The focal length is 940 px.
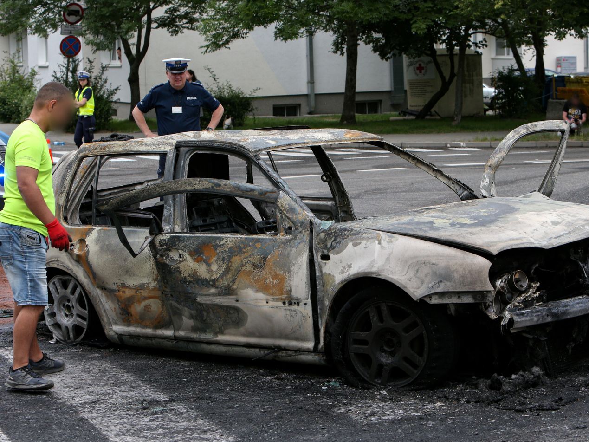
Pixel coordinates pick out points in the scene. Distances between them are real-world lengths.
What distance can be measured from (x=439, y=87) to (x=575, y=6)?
10.2m

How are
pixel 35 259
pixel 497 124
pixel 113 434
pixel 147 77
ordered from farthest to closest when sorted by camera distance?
1. pixel 147 77
2. pixel 497 124
3. pixel 35 259
4. pixel 113 434

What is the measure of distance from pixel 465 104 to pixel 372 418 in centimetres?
3158

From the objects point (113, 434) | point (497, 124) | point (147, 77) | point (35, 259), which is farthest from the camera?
point (147, 77)

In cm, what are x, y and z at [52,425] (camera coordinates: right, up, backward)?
(-125, -105, -487)

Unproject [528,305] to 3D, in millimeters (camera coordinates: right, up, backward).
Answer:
(1220, -440, -4872)

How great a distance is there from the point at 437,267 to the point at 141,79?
1269 inches

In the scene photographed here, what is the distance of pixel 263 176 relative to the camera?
5.70 m

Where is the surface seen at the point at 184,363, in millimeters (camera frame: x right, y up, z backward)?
(-699, -908, -6013)

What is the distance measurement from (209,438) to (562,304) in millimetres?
1940

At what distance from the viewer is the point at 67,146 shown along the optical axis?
81.6 ft

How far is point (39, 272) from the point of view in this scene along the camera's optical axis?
18.5 ft

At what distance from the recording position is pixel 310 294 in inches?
208

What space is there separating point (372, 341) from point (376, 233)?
59cm

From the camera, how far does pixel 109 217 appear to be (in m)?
6.63

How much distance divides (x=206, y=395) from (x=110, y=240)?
54.7 inches

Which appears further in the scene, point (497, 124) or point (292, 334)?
point (497, 124)

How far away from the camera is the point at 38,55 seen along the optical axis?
3953 centimetres

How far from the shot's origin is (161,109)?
9.24m

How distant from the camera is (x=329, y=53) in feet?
130

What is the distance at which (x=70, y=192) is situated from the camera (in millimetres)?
6601

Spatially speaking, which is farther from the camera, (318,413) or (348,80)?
(348,80)

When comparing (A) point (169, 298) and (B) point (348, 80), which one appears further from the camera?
(B) point (348, 80)
